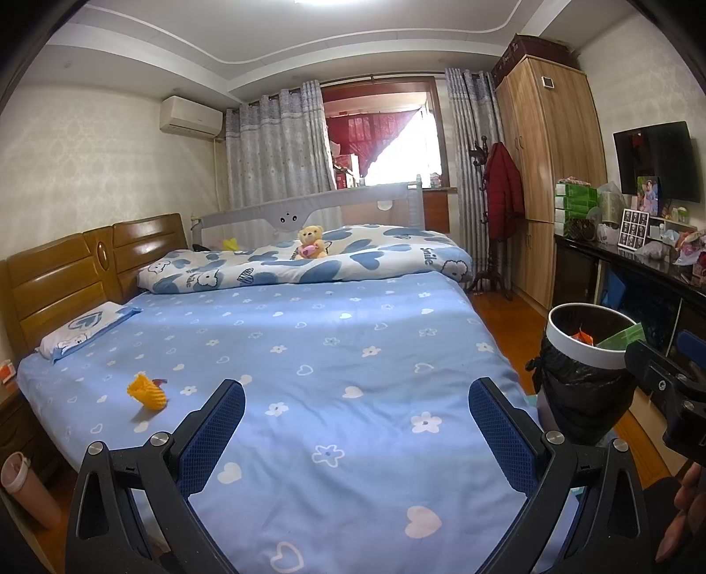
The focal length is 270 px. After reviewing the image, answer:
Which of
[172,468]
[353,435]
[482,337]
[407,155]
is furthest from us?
[407,155]

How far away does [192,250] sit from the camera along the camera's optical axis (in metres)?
1.982

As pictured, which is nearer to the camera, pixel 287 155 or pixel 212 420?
pixel 212 420

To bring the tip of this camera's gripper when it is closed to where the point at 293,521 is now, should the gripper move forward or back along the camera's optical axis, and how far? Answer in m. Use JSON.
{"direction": "forward", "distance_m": 0.086}

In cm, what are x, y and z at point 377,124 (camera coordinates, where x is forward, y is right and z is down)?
(283.3, 24.3, -218.9)

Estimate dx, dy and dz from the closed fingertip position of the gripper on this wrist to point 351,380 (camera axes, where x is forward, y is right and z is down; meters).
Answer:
(0.342, -0.010, 0.103)

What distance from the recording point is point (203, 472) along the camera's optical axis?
0.066m

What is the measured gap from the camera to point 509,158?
1.684 metres

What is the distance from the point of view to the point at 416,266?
1.138m

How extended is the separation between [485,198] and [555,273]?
994mm

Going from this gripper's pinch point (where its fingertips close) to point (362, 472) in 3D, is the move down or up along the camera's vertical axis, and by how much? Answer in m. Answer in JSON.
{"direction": "down", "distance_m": 0.161}

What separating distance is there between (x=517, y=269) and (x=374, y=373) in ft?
7.140

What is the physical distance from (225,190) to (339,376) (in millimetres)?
2726

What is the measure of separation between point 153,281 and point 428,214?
2.329 meters

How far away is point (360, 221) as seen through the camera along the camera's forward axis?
175.4 cm

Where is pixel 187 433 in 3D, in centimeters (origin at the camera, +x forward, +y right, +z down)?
(6.6, -5.3, 4.1)

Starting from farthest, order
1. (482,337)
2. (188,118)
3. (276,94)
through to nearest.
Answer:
1. (276,94)
2. (188,118)
3. (482,337)

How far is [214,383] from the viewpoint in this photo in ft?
1.682

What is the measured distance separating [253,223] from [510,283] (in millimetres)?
2273

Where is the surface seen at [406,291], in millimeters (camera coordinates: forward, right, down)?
(944, 172, -41)

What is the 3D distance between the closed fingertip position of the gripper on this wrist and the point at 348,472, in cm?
21.9

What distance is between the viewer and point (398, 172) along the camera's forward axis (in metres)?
2.953

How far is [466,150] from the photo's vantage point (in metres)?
1.997

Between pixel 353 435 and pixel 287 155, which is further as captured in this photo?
pixel 287 155

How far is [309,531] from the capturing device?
204 millimetres

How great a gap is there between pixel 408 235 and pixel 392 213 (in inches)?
13.33

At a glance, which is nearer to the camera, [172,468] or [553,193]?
[172,468]
